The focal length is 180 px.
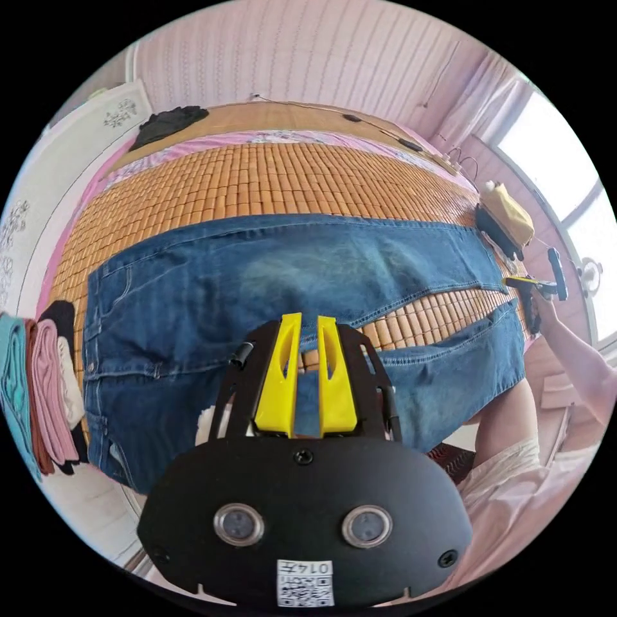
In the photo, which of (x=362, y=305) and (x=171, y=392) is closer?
(x=171, y=392)

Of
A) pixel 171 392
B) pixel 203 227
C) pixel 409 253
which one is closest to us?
pixel 171 392

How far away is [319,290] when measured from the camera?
237 millimetres

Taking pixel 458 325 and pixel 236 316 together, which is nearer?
pixel 236 316

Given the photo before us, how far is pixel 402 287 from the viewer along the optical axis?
0.28 metres

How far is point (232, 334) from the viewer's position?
0.646 feet

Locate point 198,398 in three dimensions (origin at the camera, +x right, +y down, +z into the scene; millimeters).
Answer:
(-121, 91, 162)

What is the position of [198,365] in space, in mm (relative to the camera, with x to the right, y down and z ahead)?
(-125, 56, 176)

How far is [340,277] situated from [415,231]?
0.843 ft

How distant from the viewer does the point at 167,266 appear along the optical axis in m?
0.20

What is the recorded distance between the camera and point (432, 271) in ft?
1.02

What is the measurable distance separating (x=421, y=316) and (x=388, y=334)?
79 mm

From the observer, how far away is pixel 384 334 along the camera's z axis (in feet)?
0.81

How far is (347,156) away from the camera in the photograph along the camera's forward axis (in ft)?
1.37

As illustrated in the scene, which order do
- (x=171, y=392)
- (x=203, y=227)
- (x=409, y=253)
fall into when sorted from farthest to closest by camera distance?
(x=409, y=253)
(x=203, y=227)
(x=171, y=392)

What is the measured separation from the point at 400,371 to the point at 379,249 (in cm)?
20.7

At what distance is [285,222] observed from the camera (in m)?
0.27

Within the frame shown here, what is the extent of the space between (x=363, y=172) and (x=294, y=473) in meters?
0.58

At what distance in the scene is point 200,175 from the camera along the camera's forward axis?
0.989 ft

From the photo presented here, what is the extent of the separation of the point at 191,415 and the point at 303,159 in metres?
0.58

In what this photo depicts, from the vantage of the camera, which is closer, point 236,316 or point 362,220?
point 236,316

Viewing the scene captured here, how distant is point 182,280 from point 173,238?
0.297ft

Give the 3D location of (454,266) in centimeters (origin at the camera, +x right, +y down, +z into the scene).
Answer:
(33.6, -11.3, 33.2)
